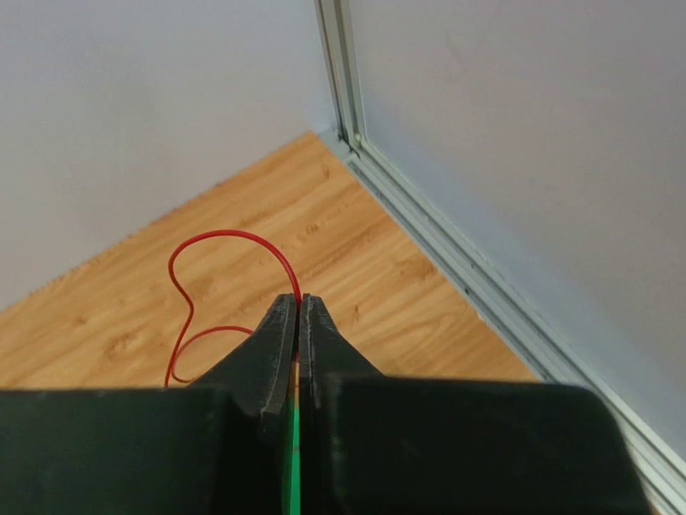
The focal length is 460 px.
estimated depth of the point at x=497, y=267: 55.0 cm.
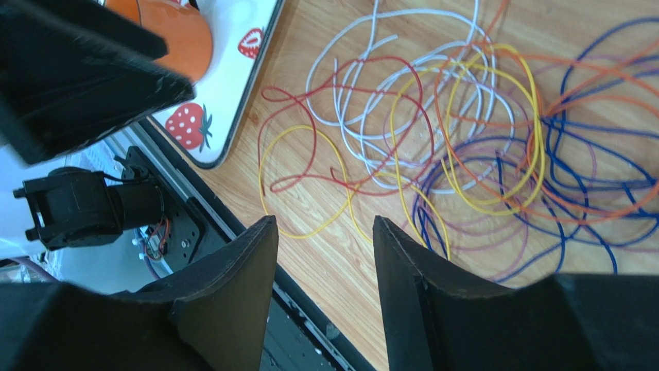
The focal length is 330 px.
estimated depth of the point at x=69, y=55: 14.8 cm.
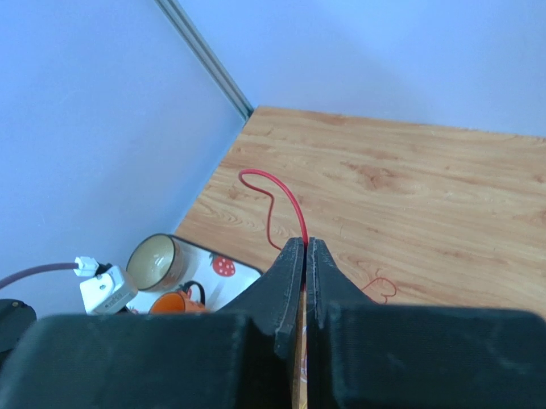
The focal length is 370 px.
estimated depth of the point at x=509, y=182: 59.4 cm.
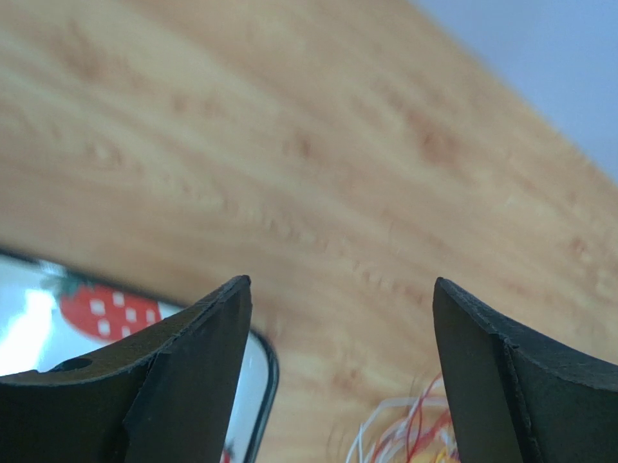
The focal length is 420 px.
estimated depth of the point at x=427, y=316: 44.5 cm.
